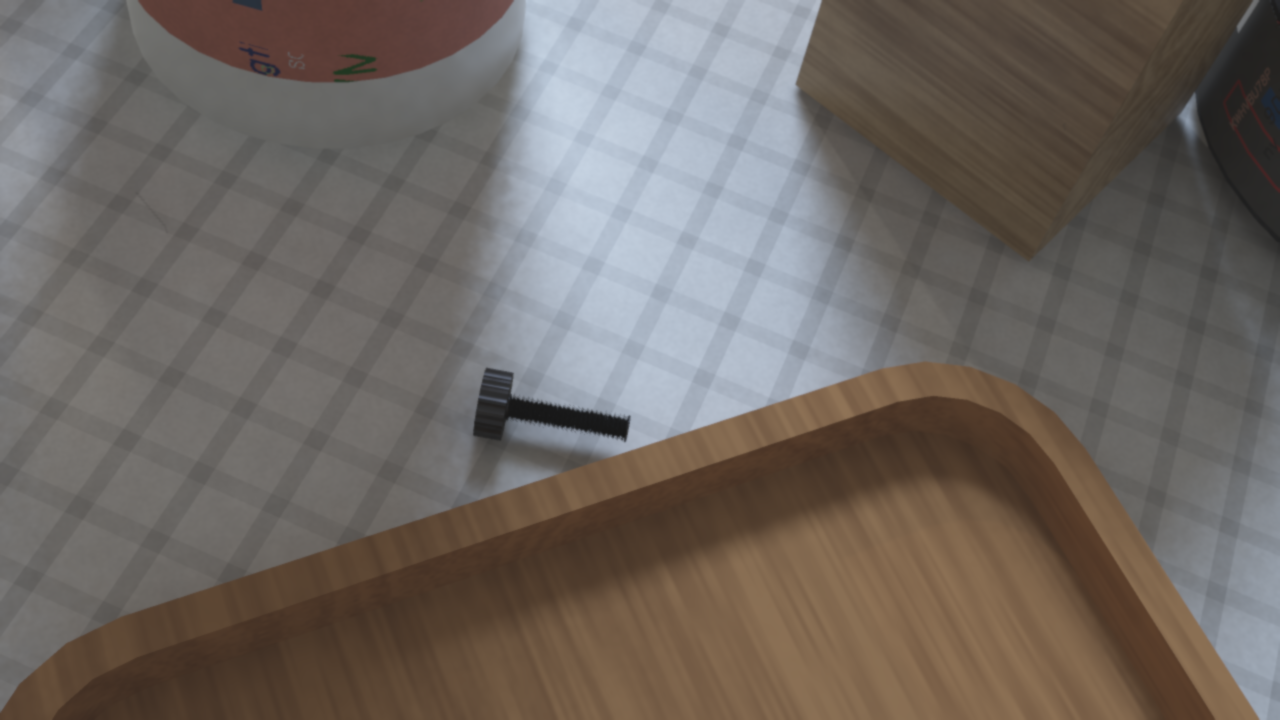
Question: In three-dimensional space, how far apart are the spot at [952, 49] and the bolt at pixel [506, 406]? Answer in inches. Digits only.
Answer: 3.3

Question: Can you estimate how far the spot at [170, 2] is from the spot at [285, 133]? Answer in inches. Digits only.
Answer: 1.0

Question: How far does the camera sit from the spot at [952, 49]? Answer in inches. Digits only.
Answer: 8.8

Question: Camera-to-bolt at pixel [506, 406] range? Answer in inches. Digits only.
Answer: 8.1

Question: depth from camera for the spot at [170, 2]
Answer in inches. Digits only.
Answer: 8.5

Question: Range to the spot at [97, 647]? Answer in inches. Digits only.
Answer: 6.9

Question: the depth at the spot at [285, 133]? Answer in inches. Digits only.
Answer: 9.1

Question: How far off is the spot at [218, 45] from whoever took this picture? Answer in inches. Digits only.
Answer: 8.6

